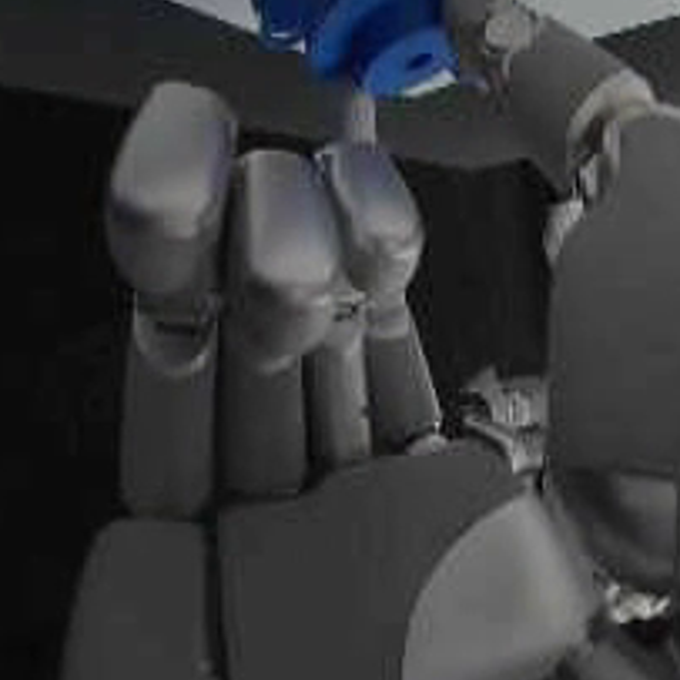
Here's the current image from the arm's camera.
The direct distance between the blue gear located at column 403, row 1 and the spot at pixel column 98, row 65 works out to 17.7cm.
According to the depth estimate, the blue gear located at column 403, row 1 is 10.3cm from the camera.
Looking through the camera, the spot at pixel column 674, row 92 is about 31.3cm away.
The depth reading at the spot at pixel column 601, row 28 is 18.4cm.
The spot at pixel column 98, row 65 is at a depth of 20.0cm.
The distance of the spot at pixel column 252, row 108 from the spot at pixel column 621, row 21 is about 24.0cm.
